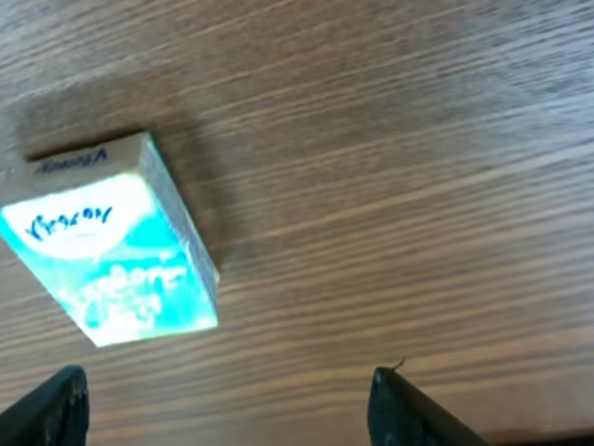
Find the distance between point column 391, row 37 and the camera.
The depth is 131 mm.
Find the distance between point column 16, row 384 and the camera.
The depth is 240 mm.
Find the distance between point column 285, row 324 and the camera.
The depth is 217 mm.
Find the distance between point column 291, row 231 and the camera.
The depth is 177 mm.
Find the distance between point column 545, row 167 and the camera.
The depth is 167 mm.
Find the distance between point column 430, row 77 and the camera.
The depth is 140 mm.
